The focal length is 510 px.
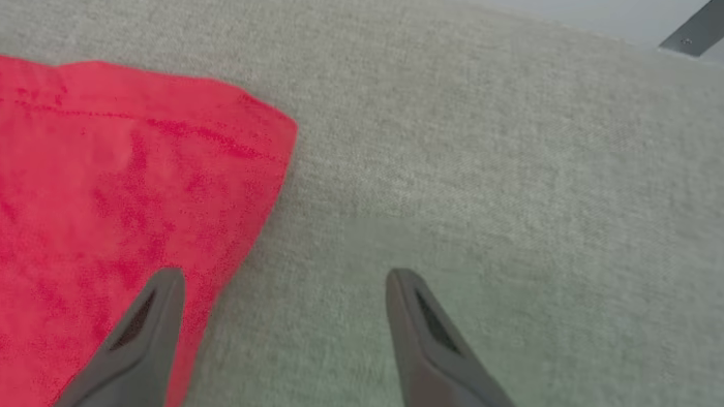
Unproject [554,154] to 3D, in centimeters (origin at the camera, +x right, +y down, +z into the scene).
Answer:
(6.7, -1.8, 19.6)

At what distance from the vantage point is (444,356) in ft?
0.290

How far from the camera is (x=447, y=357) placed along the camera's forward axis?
0.088 m

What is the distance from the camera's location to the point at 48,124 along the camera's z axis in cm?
16.5

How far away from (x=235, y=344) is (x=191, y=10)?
0.427 feet

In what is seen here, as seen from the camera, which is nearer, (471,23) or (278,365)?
(278,365)

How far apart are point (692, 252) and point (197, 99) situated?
0.177 meters

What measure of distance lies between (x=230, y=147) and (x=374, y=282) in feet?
0.215

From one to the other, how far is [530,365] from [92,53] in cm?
18.6

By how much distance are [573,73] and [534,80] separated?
16mm

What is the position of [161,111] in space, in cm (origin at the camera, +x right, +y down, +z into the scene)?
(-6.9, -3.2, 16.8)

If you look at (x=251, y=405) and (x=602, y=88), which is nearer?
(x=251, y=405)

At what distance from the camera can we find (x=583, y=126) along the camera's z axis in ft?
0.662

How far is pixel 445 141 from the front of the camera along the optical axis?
19.0 cm

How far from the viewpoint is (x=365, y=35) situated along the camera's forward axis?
20.2 centimetres

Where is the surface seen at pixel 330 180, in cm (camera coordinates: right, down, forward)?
(-1.1, -0.8, 17.7)

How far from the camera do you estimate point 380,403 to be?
156mm

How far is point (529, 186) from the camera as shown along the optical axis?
0.189 metres

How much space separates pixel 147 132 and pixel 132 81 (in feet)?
0.072

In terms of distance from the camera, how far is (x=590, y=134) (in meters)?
0.201
